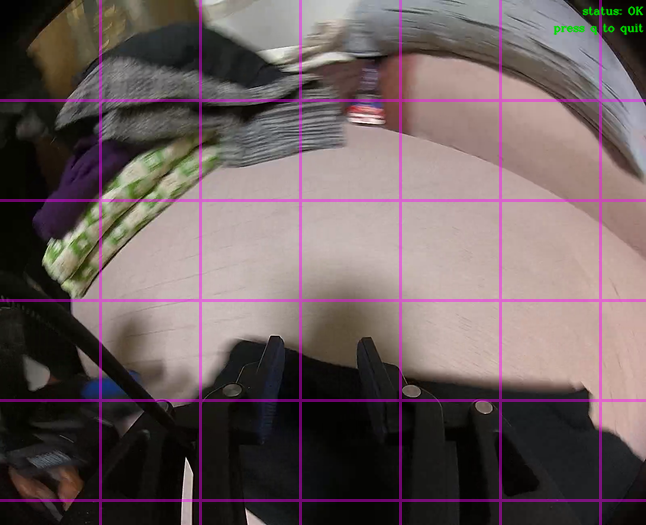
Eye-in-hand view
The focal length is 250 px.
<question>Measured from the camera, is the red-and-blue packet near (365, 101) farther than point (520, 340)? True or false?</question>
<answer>True</answer>
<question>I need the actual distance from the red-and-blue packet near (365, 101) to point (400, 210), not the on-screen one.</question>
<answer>Somewhere around 35.3 cm.</answer>
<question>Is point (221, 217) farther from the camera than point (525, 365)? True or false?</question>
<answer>True</answer>
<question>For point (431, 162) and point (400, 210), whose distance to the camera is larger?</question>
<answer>I'd go with point (431, 162).</answer>
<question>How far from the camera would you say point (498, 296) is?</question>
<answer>21.7 cm from the camera.</answer>
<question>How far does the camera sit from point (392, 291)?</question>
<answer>Roughly 24.7 cm from the viewpoint.</answer>
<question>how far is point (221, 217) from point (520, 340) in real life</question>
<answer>roughly 42.8 cm</answer>
